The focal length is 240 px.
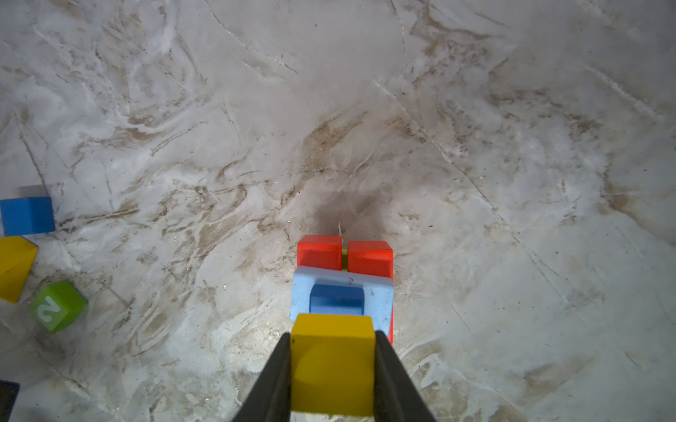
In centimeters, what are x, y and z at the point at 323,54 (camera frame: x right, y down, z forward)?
(-0.8, -11.7, 19.2)

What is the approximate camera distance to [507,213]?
18.9 centimetres

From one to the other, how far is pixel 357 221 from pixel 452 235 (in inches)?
3.05

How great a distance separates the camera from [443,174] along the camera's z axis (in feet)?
0.627

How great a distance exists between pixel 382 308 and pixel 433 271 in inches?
3.09

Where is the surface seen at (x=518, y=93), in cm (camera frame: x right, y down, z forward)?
(14.3, -8.5, 18.4)

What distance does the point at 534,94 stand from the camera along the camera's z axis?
0.183 meters

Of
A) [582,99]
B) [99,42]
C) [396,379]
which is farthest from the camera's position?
[99,42]

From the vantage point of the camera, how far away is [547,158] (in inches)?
7.29

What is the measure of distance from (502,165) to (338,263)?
150mm

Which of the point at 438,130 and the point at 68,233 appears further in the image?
the point at 68,233

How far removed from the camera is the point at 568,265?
188 millimetres

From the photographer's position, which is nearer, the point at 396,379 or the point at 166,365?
the point at 396,379

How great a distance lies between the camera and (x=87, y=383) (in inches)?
8.81

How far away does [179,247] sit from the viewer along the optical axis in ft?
0.688

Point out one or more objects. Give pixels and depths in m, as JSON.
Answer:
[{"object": "light blue slab", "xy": [380, 296], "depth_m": 0.139}, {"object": "yellow cube", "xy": [333, 369], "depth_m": 0.086}, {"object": "blue block", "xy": [337, 300], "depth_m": 0.129}]

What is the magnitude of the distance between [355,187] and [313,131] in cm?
5.6

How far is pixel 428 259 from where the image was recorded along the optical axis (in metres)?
0.195
